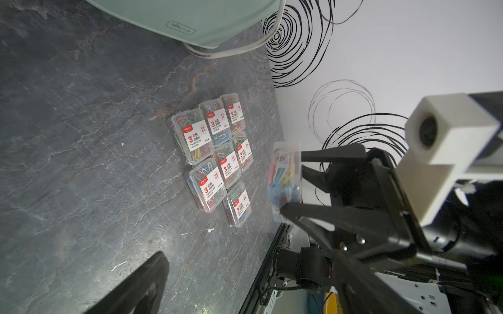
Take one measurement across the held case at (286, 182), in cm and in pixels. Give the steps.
True size ≈ 2.7 cm
Opposite edges: (268, 182), (301, 182)
Apparent size = 301 - 268 = 33 px
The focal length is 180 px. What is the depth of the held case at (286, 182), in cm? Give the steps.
Depth = focal length × true size / apparent size = 180 × 2.7 / 33 = 14.7 cm
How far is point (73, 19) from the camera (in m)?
0.170
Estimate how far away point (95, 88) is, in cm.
18.1
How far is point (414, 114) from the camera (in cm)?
11.7
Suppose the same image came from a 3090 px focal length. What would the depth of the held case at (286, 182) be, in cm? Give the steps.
Depth = focal length × true size / apparent size = 3090 × 2.7 / 33 = 252.8 cm
